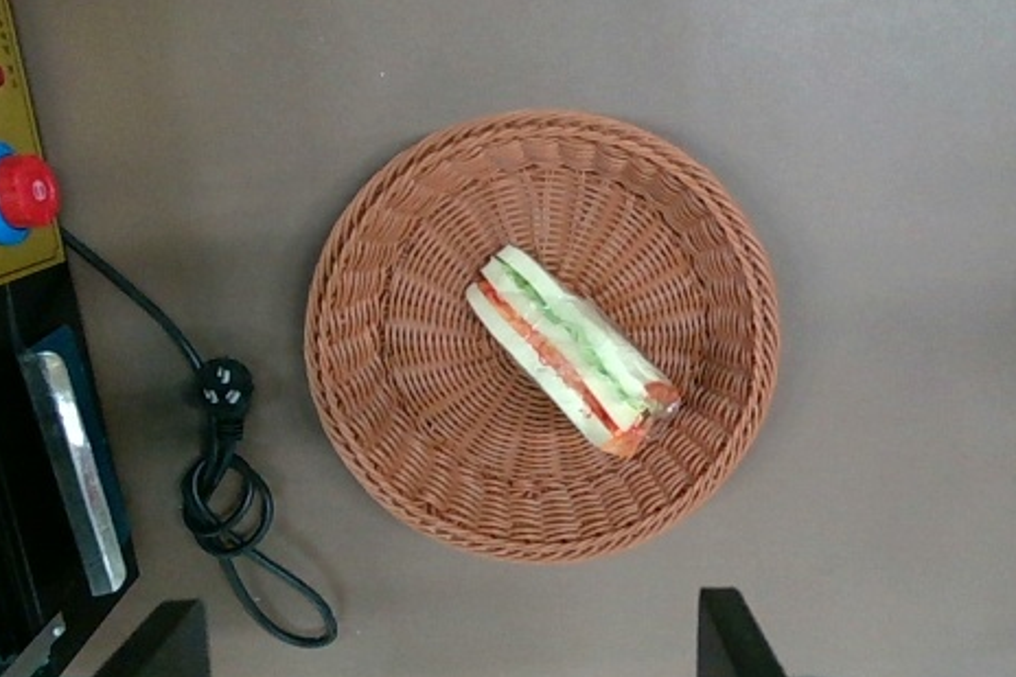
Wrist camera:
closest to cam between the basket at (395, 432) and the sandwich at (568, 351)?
Pretty sure it's the sandwich.
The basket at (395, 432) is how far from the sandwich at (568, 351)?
That's roughly 15.1 centimetres.
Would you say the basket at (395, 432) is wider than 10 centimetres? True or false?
True.
